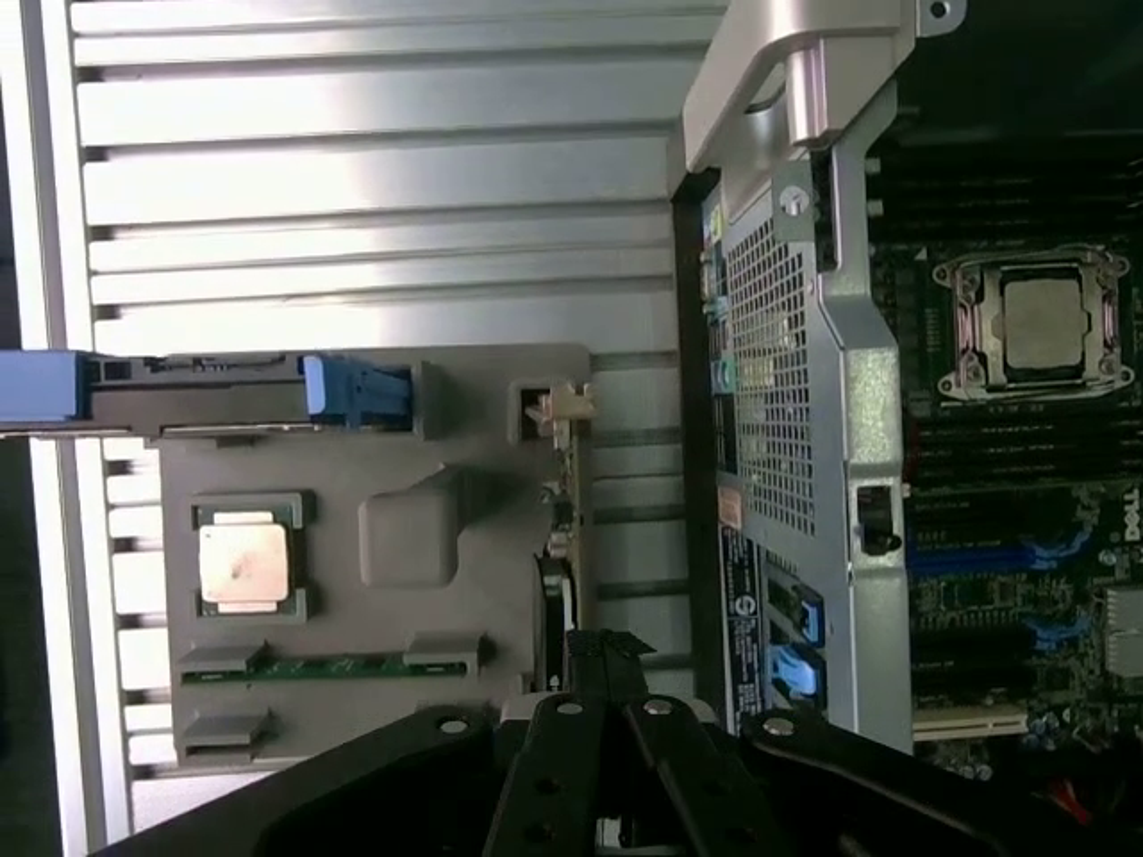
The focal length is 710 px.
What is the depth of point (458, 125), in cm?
35.9
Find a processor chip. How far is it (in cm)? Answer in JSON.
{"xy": [1045, 320], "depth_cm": 34.3}
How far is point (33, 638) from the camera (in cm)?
37.8
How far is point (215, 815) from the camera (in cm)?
7.8
